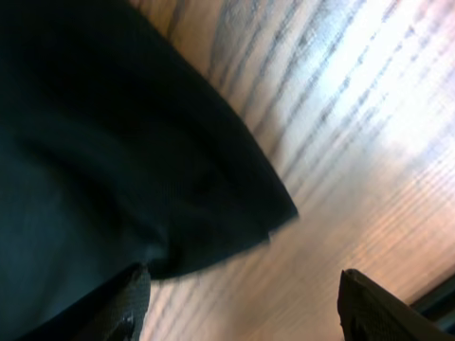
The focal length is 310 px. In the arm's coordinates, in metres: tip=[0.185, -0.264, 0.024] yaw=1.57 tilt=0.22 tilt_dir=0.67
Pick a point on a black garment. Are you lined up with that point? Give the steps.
Black garment: pixel (109, 174)
Where the gripper would land: (232, 210)
Offset right in the picture ≈ -0.042 m
Offset up in the picture ≈ 0.021 m
Picture right, in the arm's axes = (cos(yaw), sin(yaw)) = (cos(1.57), sin(1.57)) = (0.001, 1.000)
Picture up, in the arm's axes = (-sin(yaw), cos(yaw)) = (-1.000, 0.001)
Move = offset right × picture right + offset up × picture up = -0.042 × (0.001, 1.000) + 0.021 × (-1.000, 0.001) = (-0.021, -0.042) m
Target = tip + move = (0.185, -0.264) + (-0.021, -0.042) = (0.164, -0.306) m
Distance to move = √((-0.021)² + (-0.042)²) = 0.047 m
Lined up (within 0.02 m)? 0.047 ≥ 0.02, so no
